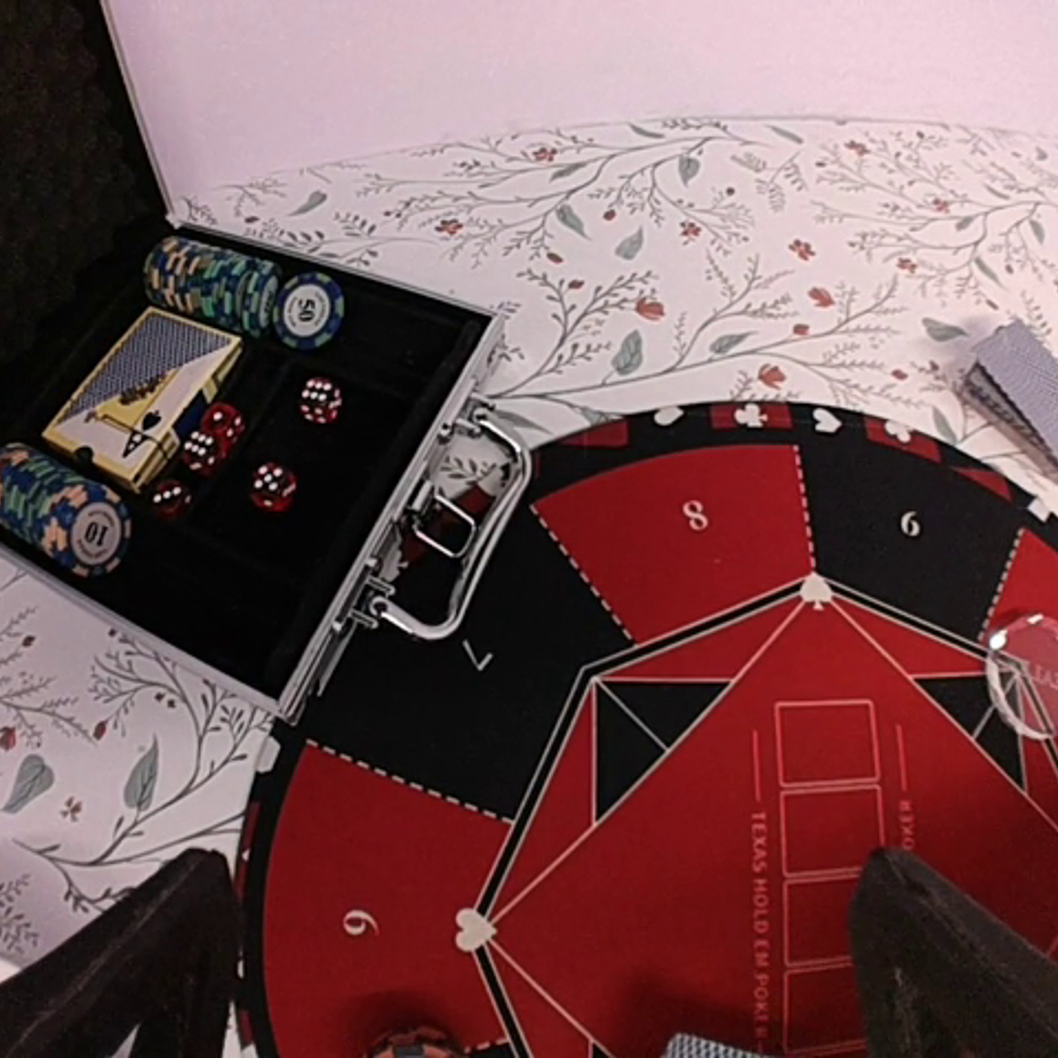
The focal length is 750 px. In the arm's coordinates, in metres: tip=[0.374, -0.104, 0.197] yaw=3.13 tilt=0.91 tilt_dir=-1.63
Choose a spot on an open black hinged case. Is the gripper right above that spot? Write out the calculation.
Open black hinged case: at (422, 375)
Where the gripper would land: (517, 882)
Error right in the picture ≈ -0.048 m
Error up in the picture ≈ 0.218 m
Picture right, in the arm's axes = (cos(yaw), sin(yaw)) = (cos(3.13), sin(3.13)) = (-1.000, 0.012)
Picture up, in the arm's axes = (-sin(yaw), cos(yaw)) = (-0.012, -1.000)
Move = error right · picture right + error up · picture up = -0.048 · (-1.000, 0.012) + 0.218 · (-0.012, -1.000) = (0.045, -0.219) m
Goal = tip + move = (0.374, -0.104) + (0.045, -0.219) = (0.419, -0.323) m
Distance to move = √(0.045² + (-0.219)²) = 0.224 m
Lined up (within 0.02 m)? 0.224 ≥ 0.02, so no
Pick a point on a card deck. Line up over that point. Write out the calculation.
Card deck: at (1034, 397)
Where the gripper would land: (517, 882)
Error right in the picture ≈ 0.277 m
Error up in the picture ≈ 0.222 m
Picture right, in the arm's axes = (cos(yaw), sin(yaw)) = (cos(3.13), sin(3.13)) = (-1.000, 0.012)
Picture up, in the arm's axes = (-sin(yaw), cos(yaw)) = (-0.012, -1.000)
Move = error right · picture right + error up · picture up = 0.277 · (-1.000, 0.012) + 0.222 · (-0.012, -1.000) = (-0.280, -0.219) m
Goal = tip + move = (0.374, -0.104) + (-0.280, -0.219) = (0.094, -0.323) m
Distance to move = √((-0.280)² + (-0.219)²) = 0.355 m
Lined up before the move (within 0.02 m)? 0.355 ≥ 0.02, so no
